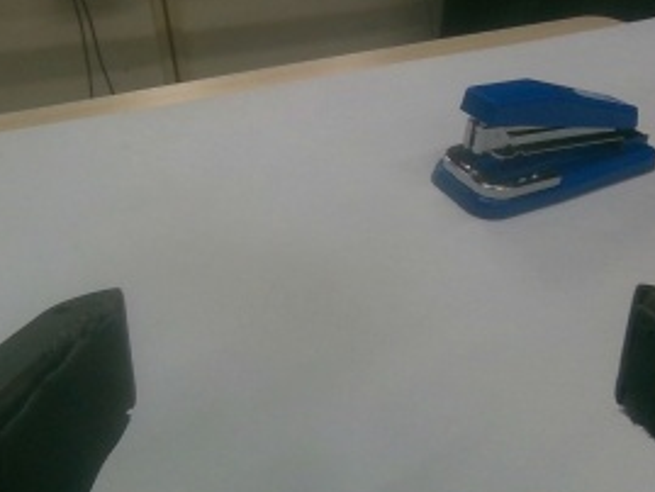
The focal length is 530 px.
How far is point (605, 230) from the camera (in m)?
0.268
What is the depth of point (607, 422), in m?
0.182
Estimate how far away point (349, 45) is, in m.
1.656
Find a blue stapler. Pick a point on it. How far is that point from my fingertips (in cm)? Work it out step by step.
Where the fingertips would meet: at (366, 310), depth ≈ 11.4 cm
Blue stapler: at (551, 144), depth ≈ 28.6 cm
Ahead = object depth − fingertip depth = 28.6 − 11.4 = 17.2 cm
Right of the fingertips ≈ 11.5 cm
Down from the fingertips ≈ -7.9 cm
Total distance = √(ahead² + right² + down²) = √(17.2² + 11.5² + (-7.9)²) = 22.1 cm
